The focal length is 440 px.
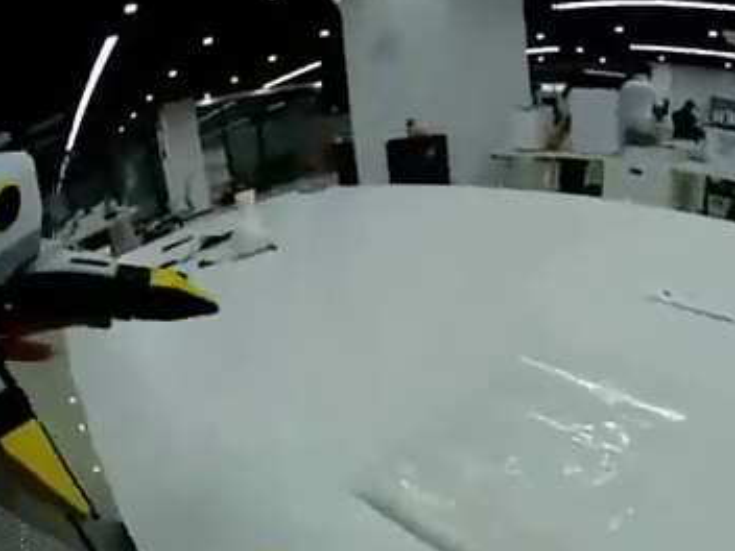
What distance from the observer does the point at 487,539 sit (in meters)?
0.216

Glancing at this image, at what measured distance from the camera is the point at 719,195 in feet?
10.318

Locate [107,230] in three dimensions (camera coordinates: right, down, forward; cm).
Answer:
(-286.6, -60.7, 422.9)

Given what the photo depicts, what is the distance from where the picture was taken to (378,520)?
24.7 cm

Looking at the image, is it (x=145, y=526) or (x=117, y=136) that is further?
(x=117, y=136)

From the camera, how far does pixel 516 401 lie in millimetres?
336

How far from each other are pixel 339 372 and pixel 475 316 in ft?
0.572

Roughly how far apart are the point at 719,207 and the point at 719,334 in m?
3.972

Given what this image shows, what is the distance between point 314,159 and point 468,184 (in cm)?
338.9

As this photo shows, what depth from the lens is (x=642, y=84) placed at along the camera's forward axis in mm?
2979

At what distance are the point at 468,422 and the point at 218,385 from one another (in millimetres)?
272

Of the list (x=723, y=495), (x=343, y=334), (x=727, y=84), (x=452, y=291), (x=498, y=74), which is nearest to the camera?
(x=723, y=495)

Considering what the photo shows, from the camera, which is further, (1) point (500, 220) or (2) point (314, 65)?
(2) point (314, 65)

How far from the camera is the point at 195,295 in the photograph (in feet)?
0.868

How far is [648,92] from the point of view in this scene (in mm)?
2987

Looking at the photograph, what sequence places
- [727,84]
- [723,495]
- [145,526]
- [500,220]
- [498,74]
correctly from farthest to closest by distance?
[727,84]
[498,74]
[500,220]
[145,526]
[723,495]

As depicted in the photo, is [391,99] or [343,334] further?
[391,99]

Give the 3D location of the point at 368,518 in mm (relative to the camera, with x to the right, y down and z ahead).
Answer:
(-4, 153, 250)

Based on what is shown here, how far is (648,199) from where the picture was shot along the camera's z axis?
6.129 ft

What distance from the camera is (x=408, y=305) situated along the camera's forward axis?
1.824ft

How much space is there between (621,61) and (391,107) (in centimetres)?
377.9

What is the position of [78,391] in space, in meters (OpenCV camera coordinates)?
(-0.408, 0.132, 0.499)

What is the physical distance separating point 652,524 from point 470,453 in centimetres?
13.8
